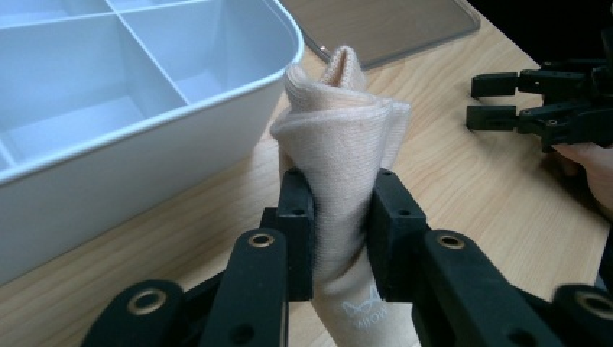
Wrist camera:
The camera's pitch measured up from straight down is 37 degrees.
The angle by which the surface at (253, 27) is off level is 87 degrees.
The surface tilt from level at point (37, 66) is 90 degrees.
